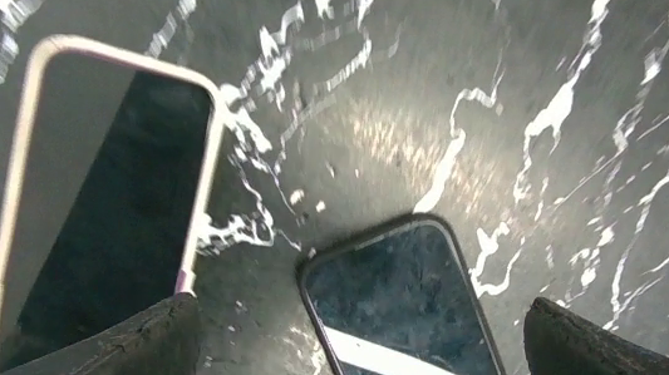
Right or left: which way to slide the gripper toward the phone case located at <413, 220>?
Right

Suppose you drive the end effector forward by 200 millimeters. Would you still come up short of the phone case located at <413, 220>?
No

